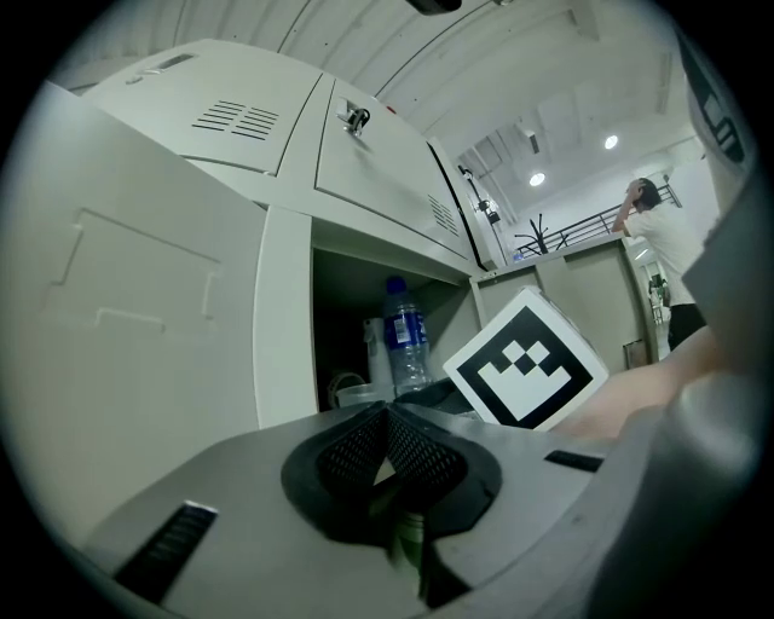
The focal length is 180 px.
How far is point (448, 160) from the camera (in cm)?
37.5
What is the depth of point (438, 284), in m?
0.341
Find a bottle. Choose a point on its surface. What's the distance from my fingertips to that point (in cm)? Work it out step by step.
Where the fingertips would meet: at (400, 393), depth ≈ 11.0 cm
Bottle: at (404, 320), depth ≈ 26.0 cm
Ahead = object depth - fingertip depth = 26.0 - 11.0 = 15.0 cm
Right of the fingertips ≈ 1.6 cm
Down from the fingertips ≈ -3.7 cm
Distance = √(ahead² + right² + down²) = √(15.0² + 1.6² + (-3.7)²) = 15.5 cm
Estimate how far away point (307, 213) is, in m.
0.113
